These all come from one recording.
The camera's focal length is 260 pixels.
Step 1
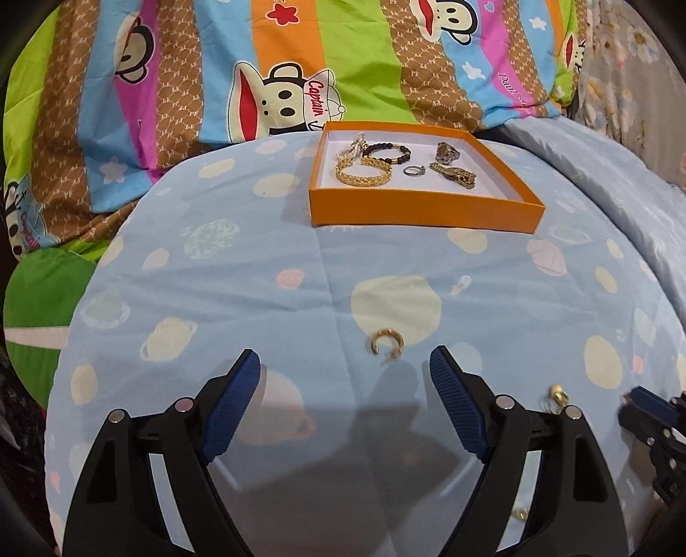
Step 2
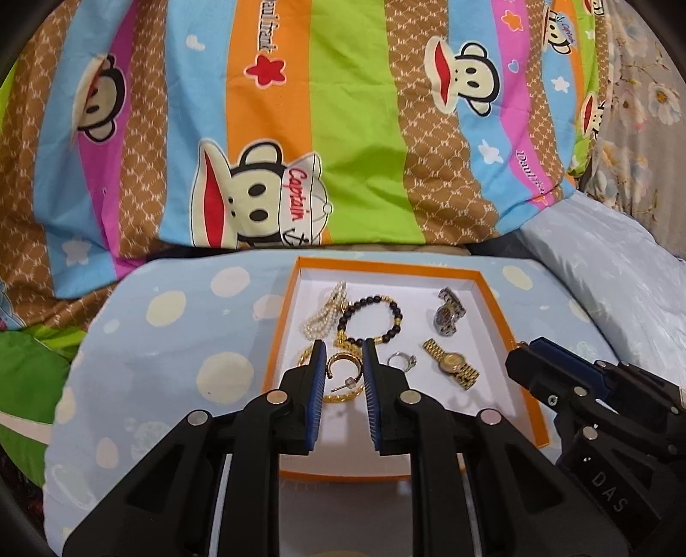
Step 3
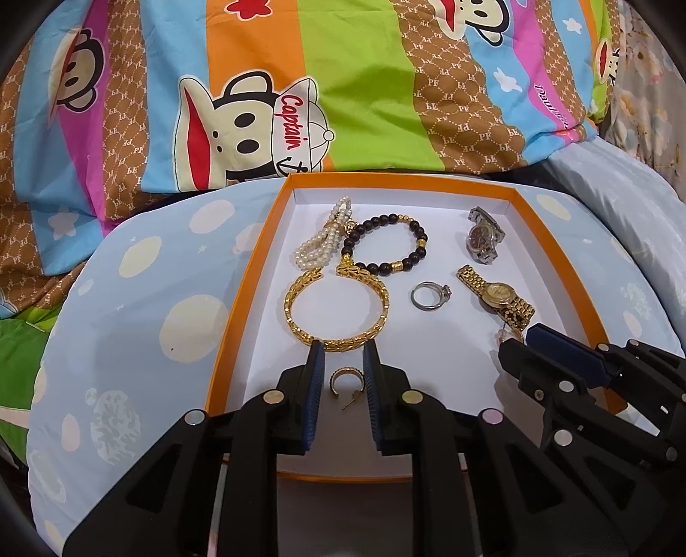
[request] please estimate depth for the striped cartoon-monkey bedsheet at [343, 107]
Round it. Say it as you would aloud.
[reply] Thirty centimetres.
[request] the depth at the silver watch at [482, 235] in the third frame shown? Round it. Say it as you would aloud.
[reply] Seventeen centimetres.
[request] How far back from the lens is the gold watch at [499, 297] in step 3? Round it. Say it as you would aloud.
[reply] Fourteen centimetres.
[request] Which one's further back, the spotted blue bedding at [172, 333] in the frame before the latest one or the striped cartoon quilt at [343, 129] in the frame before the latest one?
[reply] The striped cartoon quilt.
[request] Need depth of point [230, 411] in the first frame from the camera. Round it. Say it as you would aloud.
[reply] Eight centimetres.
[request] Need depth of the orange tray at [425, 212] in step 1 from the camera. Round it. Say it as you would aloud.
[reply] Nineteen centimetres.
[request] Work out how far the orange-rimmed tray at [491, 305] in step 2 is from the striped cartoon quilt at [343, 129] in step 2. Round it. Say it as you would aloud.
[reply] Thirty-two centimetres.
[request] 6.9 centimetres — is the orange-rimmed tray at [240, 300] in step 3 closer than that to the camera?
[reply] Nope.
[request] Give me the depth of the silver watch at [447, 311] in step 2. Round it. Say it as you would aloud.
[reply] Twenty-four centimetres.
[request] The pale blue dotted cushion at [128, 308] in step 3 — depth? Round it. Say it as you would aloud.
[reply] Fifteen centimetres.
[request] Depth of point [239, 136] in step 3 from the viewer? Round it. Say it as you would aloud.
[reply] Twenty-seven centimetres.
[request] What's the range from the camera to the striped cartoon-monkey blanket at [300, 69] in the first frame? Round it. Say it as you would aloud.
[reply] Thirty-seven centimetres.
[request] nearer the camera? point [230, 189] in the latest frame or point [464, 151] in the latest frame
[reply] Point [230, 189] in the latest frame.
